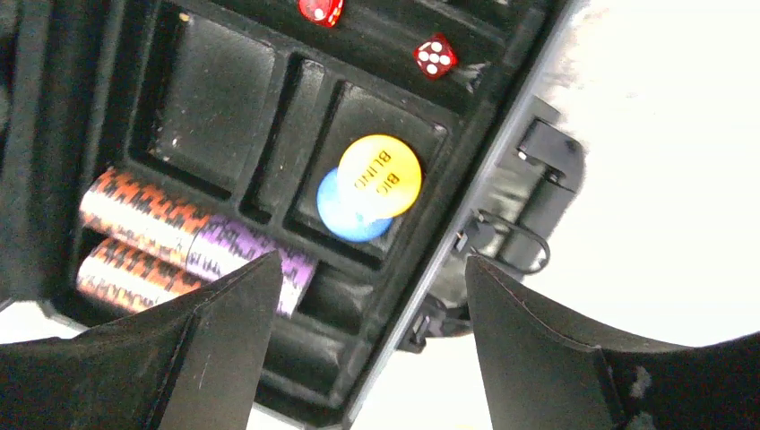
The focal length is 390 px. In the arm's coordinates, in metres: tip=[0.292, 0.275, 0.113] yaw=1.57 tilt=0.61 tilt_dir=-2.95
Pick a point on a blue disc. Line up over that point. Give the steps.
Blue disc: pixel (344, 221)
Where the gripper would land: (396, 207)
Offset right in the picture ~ -0.032 m
Offset up in the picture ~ -0.011 m
Picture right, in the arm's axes = (cos(yaw), sin(yaw)) = (cos(1.57), sin(1.57)) = (0.001, 1.000)
Picture up, in the arm's axes = (-sin(yaw), cos(yaw)) = (-1.000, 0.001)
Move = offset right * picture right + offset up * picture up = -0.032 * (0.001, 1.000) + (-0.011) * (-1.000, 0.001) = (0.011, -0.032) m
New position = tip + move = (0.292, 0.275) + (0.011, -0.032) = (0.303, 0.243) m
Distance to move = sqrt(0.011**2 + (-0.032)**2) = 0.034 m
Lined up before the move (within 0.02 m)? 0.034 >= 0.02, so no
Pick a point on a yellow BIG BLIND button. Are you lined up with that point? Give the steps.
Yellow BIG BLIND button: pixel (378, 167)
Where the gripper would land: (396, 207)
Offset right in the picture ~ -0.010 m
Offset up in the picture ~ 0.023 m
Picture right, in the arm's axes = (cos(yaw), sin(yaw)) = (cos(1.57), sin(1.57)) = (0.001, 1.000)
Picture up, in the arm's axes = (-sin(yaw), cos(yaw)) = (-1.000, 0.001)
Move = offset right * picture right + offset up * picture up = -0.010 * (0.001, 1.000) + 0.023 * (-1.000, 0.001) = (-0.023, -0.010) m
New position = tip + move = (0.292, 0.275) + (-0.023, -0.010) = (0.269, 0.265) m
Distance to move = sqrt((-0.023)**2 + (-0.010)**2) = 0.025 m
Lined up (within 0.02 m)? 0.025 >= 0.02, so no
